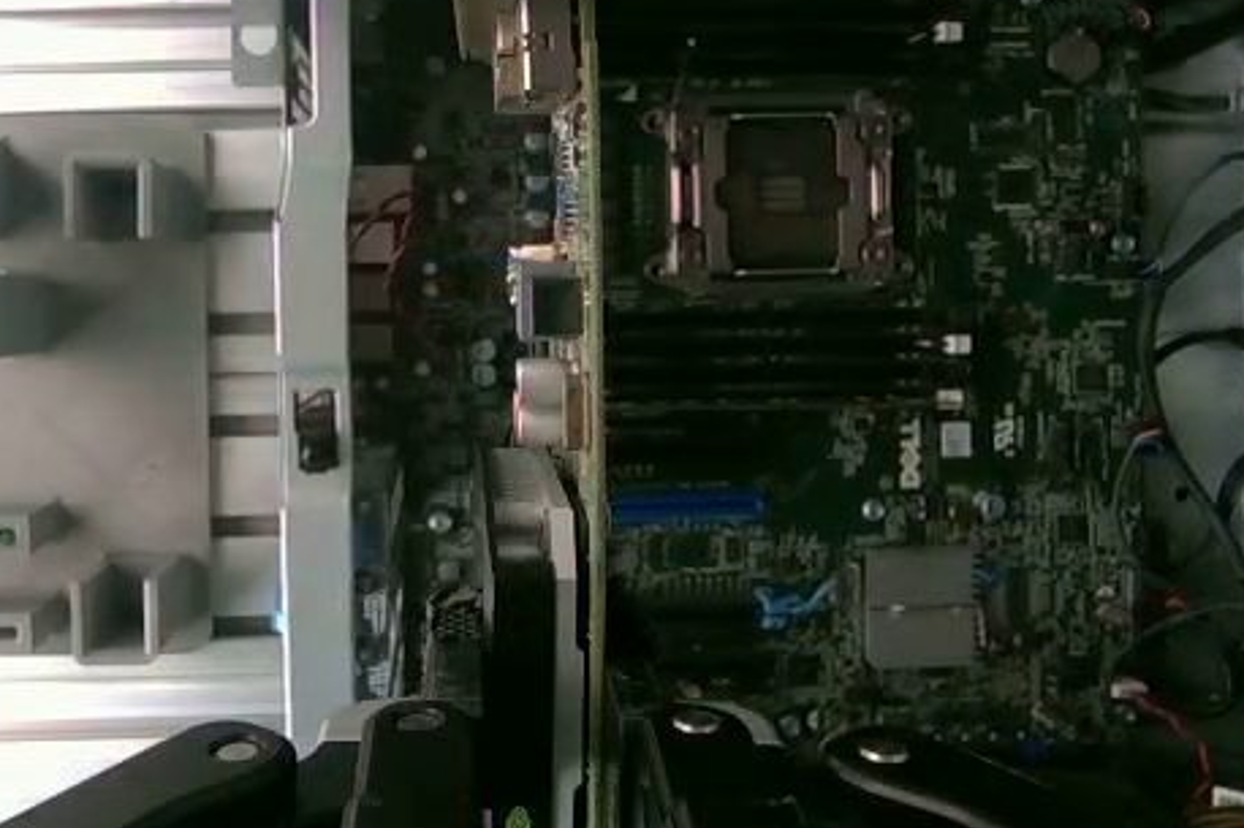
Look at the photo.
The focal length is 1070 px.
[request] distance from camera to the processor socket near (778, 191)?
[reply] Roughly 40.1 cm from the viewpoint.
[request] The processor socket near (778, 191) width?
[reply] About 8.3 cm.
